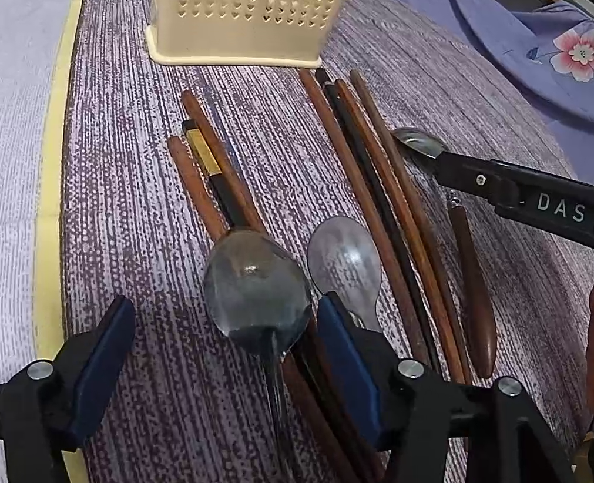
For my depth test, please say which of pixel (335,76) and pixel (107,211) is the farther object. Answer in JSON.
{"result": "pixel (335,76)"}
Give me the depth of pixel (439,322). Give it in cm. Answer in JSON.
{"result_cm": 16.1}
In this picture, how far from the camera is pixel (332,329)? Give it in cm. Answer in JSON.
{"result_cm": 10.5}
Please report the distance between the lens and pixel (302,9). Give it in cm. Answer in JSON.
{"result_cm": 20.9}
